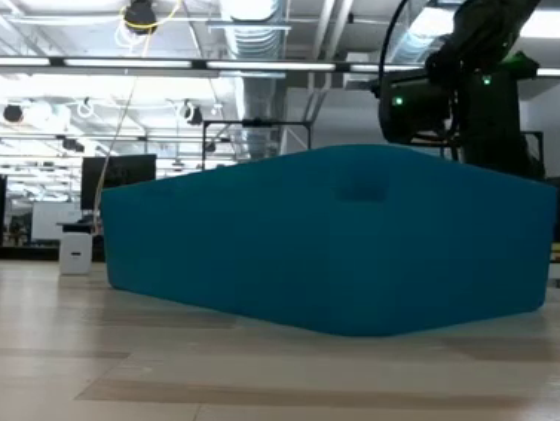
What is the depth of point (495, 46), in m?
0.46
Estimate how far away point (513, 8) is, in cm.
45.1
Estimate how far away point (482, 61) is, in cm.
49.4
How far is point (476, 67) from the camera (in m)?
0.51
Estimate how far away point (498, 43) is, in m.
0.46
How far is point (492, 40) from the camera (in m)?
0.46
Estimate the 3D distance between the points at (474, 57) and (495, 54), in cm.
1.9
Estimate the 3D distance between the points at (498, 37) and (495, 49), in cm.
1.7
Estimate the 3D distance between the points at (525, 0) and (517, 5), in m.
0.007
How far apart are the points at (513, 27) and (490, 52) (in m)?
0.03
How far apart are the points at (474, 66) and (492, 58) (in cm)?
2.2
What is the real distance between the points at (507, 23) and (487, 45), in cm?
2.4
